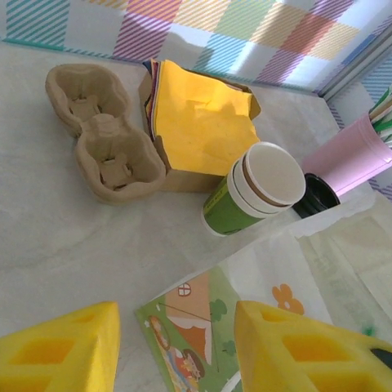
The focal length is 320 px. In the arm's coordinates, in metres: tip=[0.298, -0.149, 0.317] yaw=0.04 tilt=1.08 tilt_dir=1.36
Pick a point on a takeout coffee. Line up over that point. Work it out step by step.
Takeout coffee: pixel (254, 192)
Spot straight below the gripper: (50, 376)
Gap right in the image ≈ 0.176 m
Gap up in the image ≈ 0.186 m
Image right, in the arm's axes = (cos(yaw), sin(yaw)) = (cos(0.04), sin(0.04)) = (0.999, 0.040)
Image up, in the arm's axes = (-sin(yaw), cos(yaw)) = (-0.040, 0.999)
Move = gap right * image right + gap up * image up = 0.176 * (0.999, 0.040) + 0.186 * (-0.040, 0.999) = (0.168, 0.193) m
Goal = tip + move = (0.298, -0.149) + (0.168, 0.193) = (0.466, 0.044) m
Length of the move = sqrt(0.168^2 + 0.193^2) = 0.256 m
Already lined up (within 0.02 m)? 0.256 >= 0.02, so no
